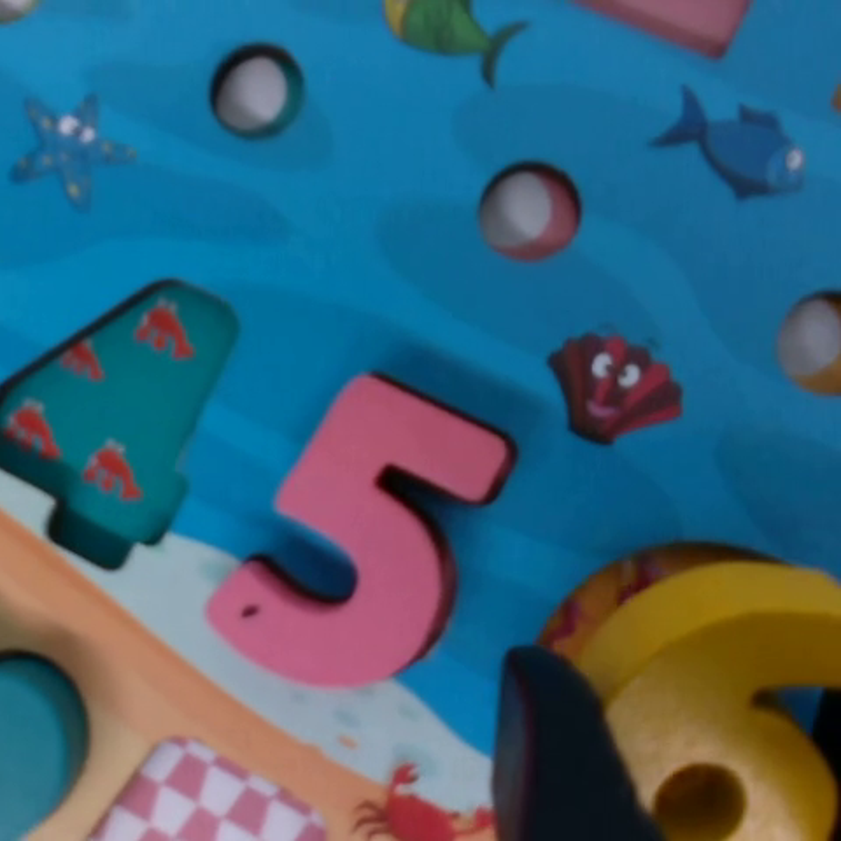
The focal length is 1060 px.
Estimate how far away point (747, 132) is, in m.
0.128
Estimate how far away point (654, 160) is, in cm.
13.0
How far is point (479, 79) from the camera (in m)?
0.134
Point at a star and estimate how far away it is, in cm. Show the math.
Location: (72, 148)
Edges: (59, 177), (94, 96)
Apparent span = sqrt((94 - 59)^2 + (177 - 96)^2) = 88 px
Physical span ≈ 1.2 cm
Depth = focal length * physical span / apparent span = 1060 * 1.2 / 88 = 14.5 cm
